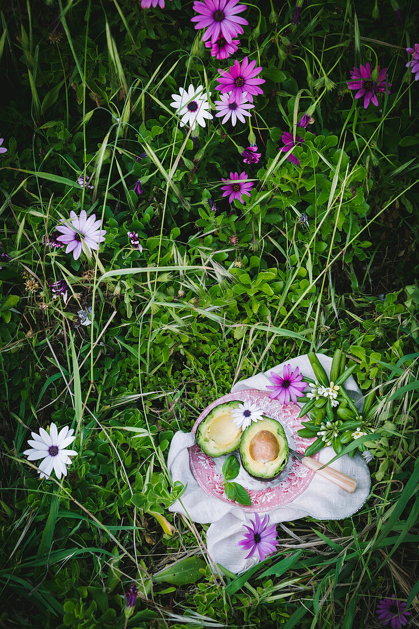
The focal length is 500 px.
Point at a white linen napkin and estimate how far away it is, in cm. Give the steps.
Location: (301, 506)
Edges: (195, 521), (362, 404)
Span in pixels = √((362 − 195)² + (521 − 404)²) = 204 px
Actual span ≈ 32.2 cm
Distance = focal length × actual span ÷ span in pixels = 500 × 32.2 ÷ 204 = 78.9 cm
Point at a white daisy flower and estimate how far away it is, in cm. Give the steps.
Location: (51, 450)
Edges: (44, 477), (55, 424)
Span in pixels = √((55 − 44)² + (477 − 424)²) = 54 px
Actual span ≈ 8.1 cm
Distance = focal length × actual span ÷ span in pixels = 500 × 8.1 ÷ 54 = 75.0 cm
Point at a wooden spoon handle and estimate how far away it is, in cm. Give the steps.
Location: (331, 474)
Edges: (302, 458), (356, 488)
Span in pixels = √((356 − 302)² + (488 − 458)²) = 62 px
Actual span ≈ 9.5 cm
Distance = focal length × actual span ÷ span in pixels = 500 × 9.5 ÷ 62 = 76.6 cm
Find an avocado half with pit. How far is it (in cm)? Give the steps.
Location: (264, 449)
Edges: (263, 480), (264, 416)
Span in pixels = √((264 − 263)² + (480 − 416)²) = 64 px
Actual span ≈ 9.9 cm
Distance = focal length × actual span ÷ span in pixels = 500 × 9.9 ÷ 64 = 77.3 cm
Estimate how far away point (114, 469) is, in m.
0.782
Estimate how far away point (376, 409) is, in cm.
77.6
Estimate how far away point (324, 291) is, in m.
0.874
